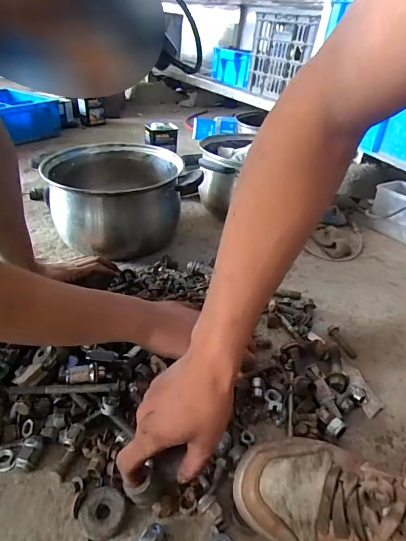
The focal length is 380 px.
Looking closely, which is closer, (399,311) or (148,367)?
(148,367)

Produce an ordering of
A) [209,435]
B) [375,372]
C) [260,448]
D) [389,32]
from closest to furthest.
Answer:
[389,32], [209,435], [260,448], [375,372]

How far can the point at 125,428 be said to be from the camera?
0.420 m

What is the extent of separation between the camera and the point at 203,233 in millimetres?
881

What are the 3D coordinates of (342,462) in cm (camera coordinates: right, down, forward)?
(13.3, 18.3, 36.1)

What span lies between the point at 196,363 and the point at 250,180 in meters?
0.160

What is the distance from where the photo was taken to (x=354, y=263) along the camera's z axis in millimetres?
801

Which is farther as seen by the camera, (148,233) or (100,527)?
(148,233)

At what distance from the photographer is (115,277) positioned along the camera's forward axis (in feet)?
2.211

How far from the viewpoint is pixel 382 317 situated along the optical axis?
2.161 feet

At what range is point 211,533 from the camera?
35.9 cm

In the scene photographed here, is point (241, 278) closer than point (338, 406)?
Yes

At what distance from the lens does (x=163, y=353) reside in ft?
1.507

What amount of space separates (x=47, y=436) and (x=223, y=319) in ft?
0.848

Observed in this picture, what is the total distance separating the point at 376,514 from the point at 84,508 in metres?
0.261

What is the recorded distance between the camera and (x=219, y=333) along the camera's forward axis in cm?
31.7

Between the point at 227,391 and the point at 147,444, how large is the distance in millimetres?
81

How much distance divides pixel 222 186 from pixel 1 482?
0.654m

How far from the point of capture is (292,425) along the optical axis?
45.5cm

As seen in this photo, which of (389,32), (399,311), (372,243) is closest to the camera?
(389,32)

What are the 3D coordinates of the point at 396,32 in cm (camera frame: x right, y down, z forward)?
(9.4, -11.5, 18.3)

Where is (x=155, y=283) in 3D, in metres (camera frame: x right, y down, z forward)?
(-0.083, 0.024, 0.661)

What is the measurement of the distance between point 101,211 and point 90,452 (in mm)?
403
